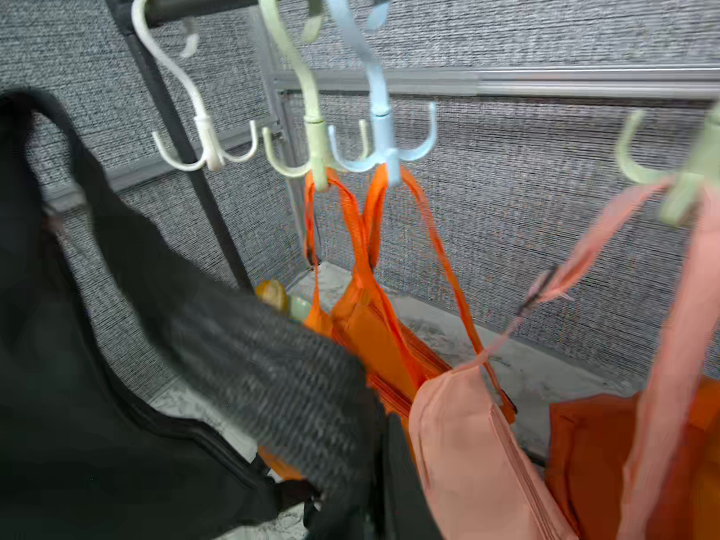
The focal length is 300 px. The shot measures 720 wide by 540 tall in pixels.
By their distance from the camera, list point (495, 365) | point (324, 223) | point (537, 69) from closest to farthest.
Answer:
point (537, 69), point (495, 365), point (324, 223)

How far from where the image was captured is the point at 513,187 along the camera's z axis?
0.522m

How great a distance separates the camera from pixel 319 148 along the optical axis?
21.9 centimetres

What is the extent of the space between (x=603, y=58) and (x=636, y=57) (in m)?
0.034

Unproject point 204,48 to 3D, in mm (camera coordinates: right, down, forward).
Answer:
(-299, -398, 588)

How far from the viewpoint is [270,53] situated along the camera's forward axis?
657 millimetres

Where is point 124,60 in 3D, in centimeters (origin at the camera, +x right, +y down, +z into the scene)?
(-38.0, -31.8, 50.2)

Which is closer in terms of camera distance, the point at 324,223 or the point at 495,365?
the point at 495,365

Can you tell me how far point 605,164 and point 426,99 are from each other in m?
0.302

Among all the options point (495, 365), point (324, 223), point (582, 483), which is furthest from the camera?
point (324, 223)

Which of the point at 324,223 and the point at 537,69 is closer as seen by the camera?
the point at 537,69

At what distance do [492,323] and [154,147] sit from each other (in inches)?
30.51

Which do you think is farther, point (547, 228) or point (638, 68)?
point (547, 228)

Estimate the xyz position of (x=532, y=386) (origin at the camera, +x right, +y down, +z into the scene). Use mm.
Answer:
(332, 208, 568)

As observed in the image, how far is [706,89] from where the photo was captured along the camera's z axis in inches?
11.89

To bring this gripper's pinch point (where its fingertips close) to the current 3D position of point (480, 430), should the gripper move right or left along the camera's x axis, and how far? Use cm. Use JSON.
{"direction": "right", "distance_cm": 12.0}

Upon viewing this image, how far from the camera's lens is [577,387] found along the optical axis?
553 mm

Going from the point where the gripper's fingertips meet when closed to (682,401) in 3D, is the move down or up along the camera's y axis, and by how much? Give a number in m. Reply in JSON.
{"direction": "down", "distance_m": 0.021}

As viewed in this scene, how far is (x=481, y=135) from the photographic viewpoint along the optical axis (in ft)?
1.666

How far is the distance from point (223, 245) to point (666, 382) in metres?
0.392

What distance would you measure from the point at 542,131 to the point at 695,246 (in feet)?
1.281

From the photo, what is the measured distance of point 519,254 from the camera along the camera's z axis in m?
0.578

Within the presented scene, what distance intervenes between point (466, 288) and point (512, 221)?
0.195 metres

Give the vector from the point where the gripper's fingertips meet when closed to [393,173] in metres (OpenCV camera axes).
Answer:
(0.018, -0.111, 0.112)

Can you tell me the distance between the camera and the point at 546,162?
1.538 ft

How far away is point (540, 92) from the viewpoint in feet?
1.290

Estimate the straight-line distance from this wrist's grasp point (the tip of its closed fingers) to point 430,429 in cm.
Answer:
26.2
